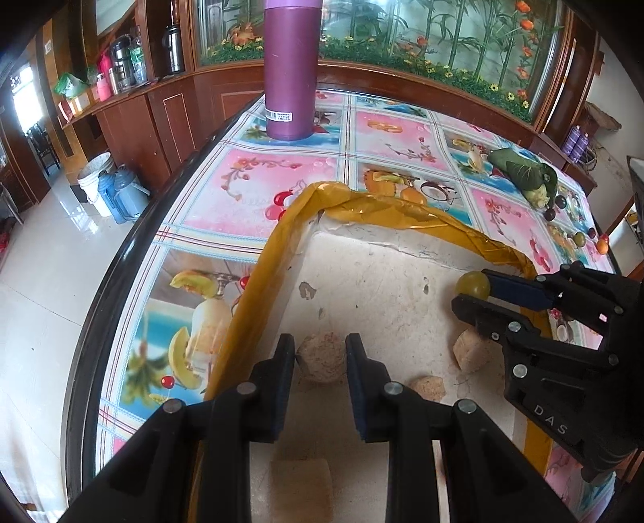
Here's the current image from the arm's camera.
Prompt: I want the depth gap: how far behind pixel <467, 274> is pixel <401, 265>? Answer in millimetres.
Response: About 33 millimeters further away.

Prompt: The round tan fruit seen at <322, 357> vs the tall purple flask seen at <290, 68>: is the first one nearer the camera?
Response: Yes.

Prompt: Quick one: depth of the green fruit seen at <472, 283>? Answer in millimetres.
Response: I'd say 134 millimeters.

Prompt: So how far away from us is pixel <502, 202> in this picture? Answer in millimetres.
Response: I'd say 246 millimeters.

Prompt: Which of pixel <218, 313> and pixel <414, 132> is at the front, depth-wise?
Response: Pixel <218, 313> is in front.

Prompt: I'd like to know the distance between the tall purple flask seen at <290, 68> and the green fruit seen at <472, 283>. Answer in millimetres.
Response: That's roughly 272 millimeters.

